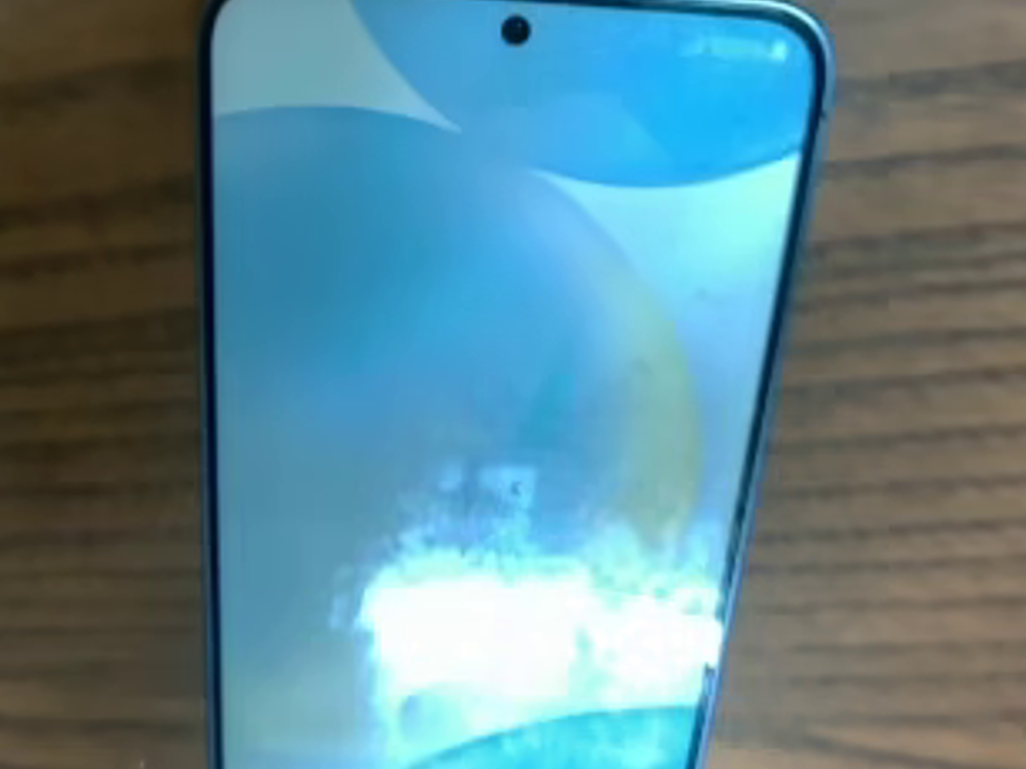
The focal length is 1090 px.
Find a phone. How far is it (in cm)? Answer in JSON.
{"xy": [509, 155], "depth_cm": 13.0}
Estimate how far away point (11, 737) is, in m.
0.18
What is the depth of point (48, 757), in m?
0.18
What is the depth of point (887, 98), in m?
0.14
